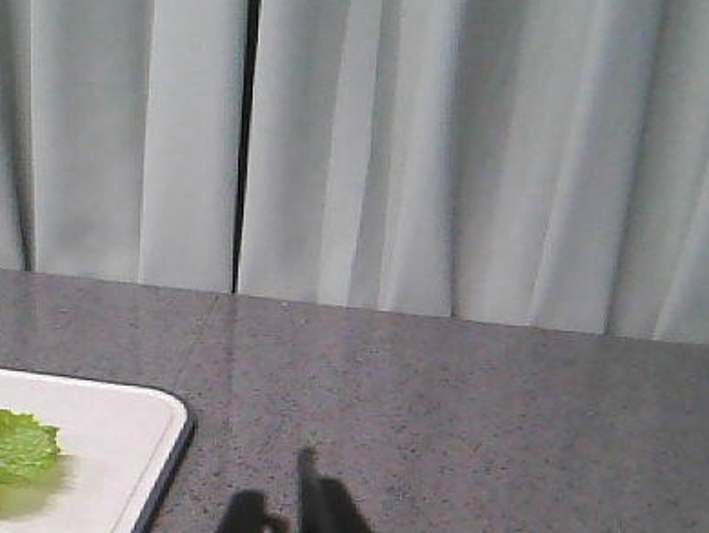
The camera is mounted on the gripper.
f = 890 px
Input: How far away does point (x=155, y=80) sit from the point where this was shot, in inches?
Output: ~29.7 in.
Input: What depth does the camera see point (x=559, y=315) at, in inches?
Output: ~32.2 in.
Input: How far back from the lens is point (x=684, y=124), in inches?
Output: ~30.1 in.
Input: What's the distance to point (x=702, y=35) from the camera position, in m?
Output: ~0.736 m.
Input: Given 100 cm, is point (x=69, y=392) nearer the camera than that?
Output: Yes.
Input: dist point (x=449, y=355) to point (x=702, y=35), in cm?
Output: ~31.5 cm.
